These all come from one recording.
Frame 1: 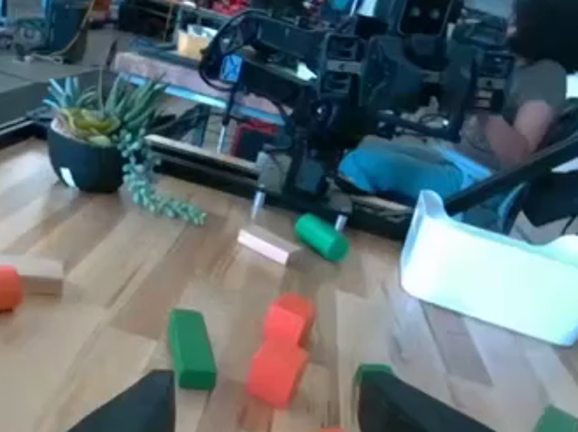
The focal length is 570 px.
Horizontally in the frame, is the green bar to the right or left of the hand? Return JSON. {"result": "left"}
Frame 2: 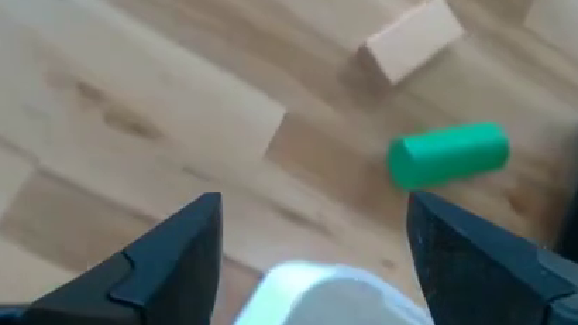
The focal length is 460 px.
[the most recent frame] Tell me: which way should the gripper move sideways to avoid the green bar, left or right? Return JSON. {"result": "left"}
